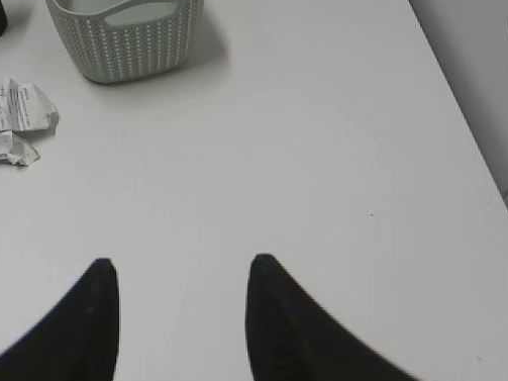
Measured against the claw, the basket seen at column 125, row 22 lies left.
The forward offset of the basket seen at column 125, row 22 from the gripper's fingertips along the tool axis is 0.41m.
